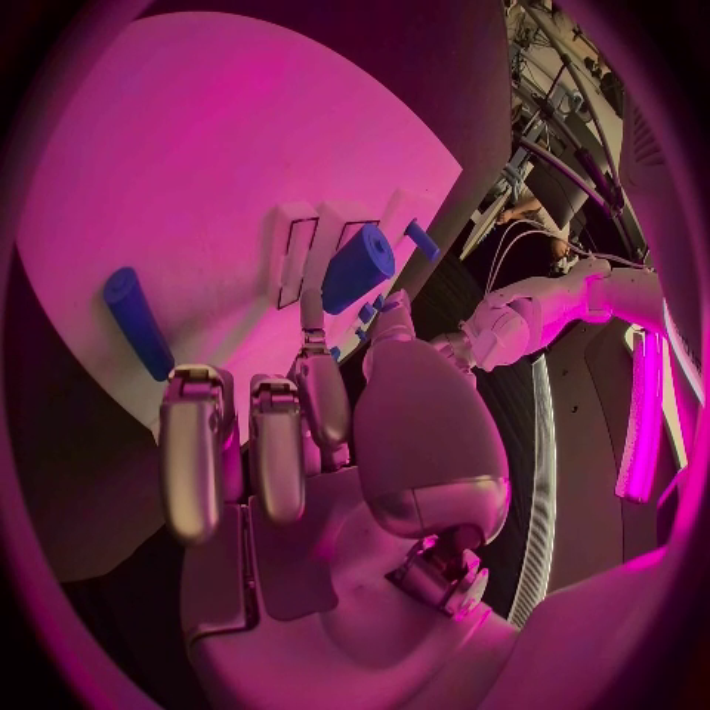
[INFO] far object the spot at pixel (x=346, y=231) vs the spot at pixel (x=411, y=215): spot at pixel (x=411, y=215)
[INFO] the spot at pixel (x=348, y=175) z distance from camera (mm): 107
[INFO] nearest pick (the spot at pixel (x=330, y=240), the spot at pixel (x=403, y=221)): spot at pixel (x=330, y=240)
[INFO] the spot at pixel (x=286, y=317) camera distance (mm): 168
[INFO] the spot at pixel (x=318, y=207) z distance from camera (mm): 109
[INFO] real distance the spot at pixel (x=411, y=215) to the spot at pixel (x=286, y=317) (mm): 166
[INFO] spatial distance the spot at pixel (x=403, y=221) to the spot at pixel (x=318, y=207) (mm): 120
